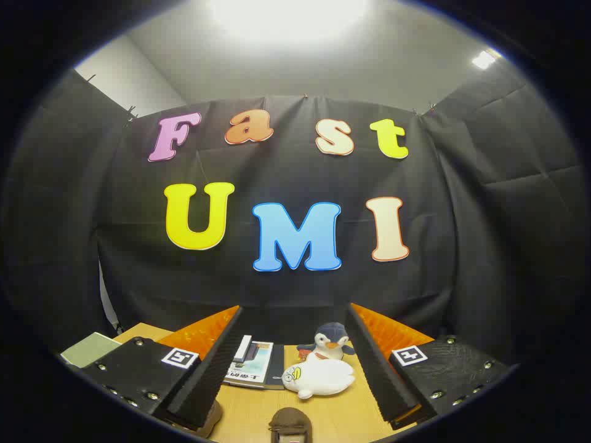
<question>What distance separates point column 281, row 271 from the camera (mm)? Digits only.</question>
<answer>763</answer>
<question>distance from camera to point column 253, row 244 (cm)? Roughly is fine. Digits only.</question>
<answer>78</answer>
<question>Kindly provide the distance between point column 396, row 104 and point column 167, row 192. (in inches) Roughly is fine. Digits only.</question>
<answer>87</answer>
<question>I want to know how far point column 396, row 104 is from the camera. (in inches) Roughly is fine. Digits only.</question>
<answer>62</answer>
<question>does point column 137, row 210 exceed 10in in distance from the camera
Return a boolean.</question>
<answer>True</answer>
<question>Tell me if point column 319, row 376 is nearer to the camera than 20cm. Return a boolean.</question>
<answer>False</answer>
